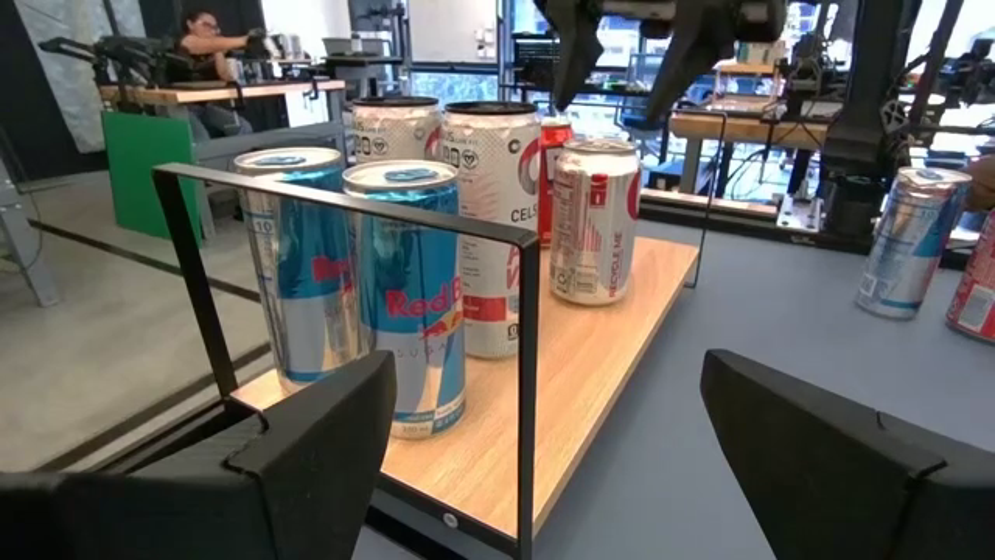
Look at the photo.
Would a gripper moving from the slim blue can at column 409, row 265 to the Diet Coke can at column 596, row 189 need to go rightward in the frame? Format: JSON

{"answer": "yes"}

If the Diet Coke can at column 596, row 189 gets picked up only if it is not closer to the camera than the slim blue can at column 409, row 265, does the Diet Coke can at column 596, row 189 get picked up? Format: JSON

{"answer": "yes"}

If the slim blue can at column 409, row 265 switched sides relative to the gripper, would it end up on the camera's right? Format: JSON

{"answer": "yes"}

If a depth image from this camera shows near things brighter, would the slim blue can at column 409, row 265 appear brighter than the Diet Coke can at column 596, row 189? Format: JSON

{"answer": "yes"}

